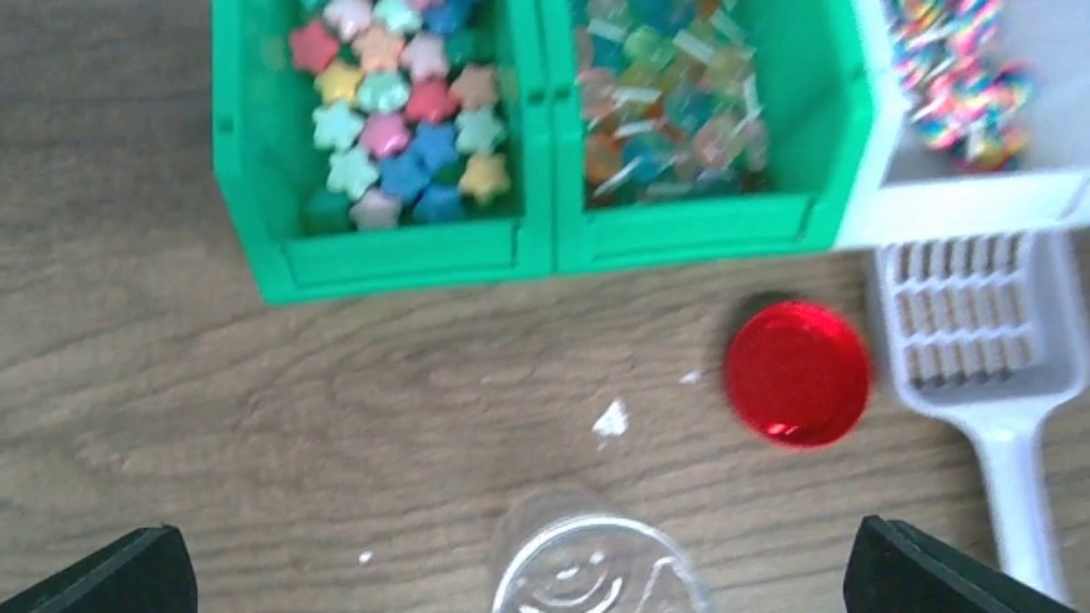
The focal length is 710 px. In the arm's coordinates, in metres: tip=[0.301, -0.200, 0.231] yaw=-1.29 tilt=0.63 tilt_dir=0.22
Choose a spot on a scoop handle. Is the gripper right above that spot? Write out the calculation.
Scoop handle: at (1007, 454)
Where the gripper would land: (501, 483)
Offset right in the picture ≈ 0.216 m
Offset up in the picture ≈ 0.009 m
Picture right, in the arm's axes = (cos(yaw), sin(yaw)) = (cos(-1.29), sin(-1.29)) = (0.277, -0.961)
Picture up, in the arm's axes = (-sin(yaw), cos(yaw)) = (0.961, 0.277)
Move = offset right · picture right + offset up · picture up = 0.216 · (0.277, -0.961) + 0.009 · (0.961, 0.277) = (0.068, -0.205) m
Target = tip + move = (0.301, -0.200) + (0.068, -0.205) = (0.369, -0.405) m
Distance to move = √(0.068² + (-0.205)²) = 0.216 m
Lined up (within 0.02 m)? 0.216 ≥ 0.02, so no
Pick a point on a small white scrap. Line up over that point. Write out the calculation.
Small white scrap: at (612, 423)
Where the gripper would land: (501, 483)
Offset right in the picture ≈ 0.050 m
Offset up in the picture ≈ 0.025 m
Picture right, in the arm's axes = (cos(yaw), sin(yaw)) = (cos(-1.29), sin(-1.29)) = (0.277, -0.961)
Picture up, in the arm's axes = (-sin(yaw), cos(yaw)) = (0.961, 0.277)
Move = offset right · picture right + offset up · picture up = 0.050 · (0.277, -0.961) + 0.025 · (0.961, 0.277) = (0.038, -0.041) m
Target = tip + move = (0.301, -0.200) + (0.038, -0.041) = (0.339, -0.241) m
Distance to move = √(0.038² + (-0.041)²) = 0.056 m
Lined up before the move (within 0.02 m)? 0.056 ≥ 0.02, so no
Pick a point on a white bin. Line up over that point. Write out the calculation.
White bin: at (911, 196)
Where the gripper would land: (501, 483)
Offset right in the picture ≈ 0.171 m
Offset up in the picture ≈ 0.115 m
Picture right, in the arm's axes = (cos(yaw), sin(yaw)) = (cos(-1.29), sin(-1.29)) = (0.277, -0.961)
Picture up, in the arm's axes = (-sin(yaw), cos(yaw)) = (0.961, 0.277)
Move = offset right · picture right + offset up · picture up = 0.171 · (0.277, -0.961) + 0.115 · (0.961, 0.277) = (0.158, -0.132) m
Target = tip + move = (0.301, -0.200) + (0.158, -0.132) = (0.459, -0.332) m
Distance to move = √(0.158² + (-0.132)²) = 0.206 m
Lined up before the move (within 0.02 m)? 0.206 ≥ 0.02, so no
